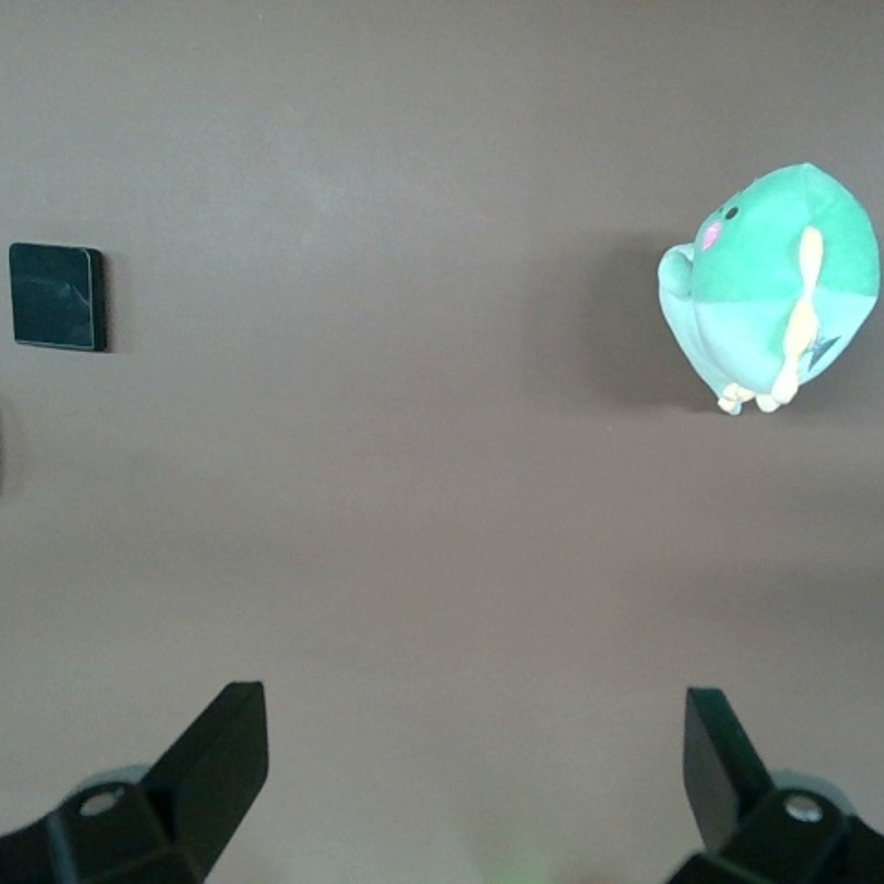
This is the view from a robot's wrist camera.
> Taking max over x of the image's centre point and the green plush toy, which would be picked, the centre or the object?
the object
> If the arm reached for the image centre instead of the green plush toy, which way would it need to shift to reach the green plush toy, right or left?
right
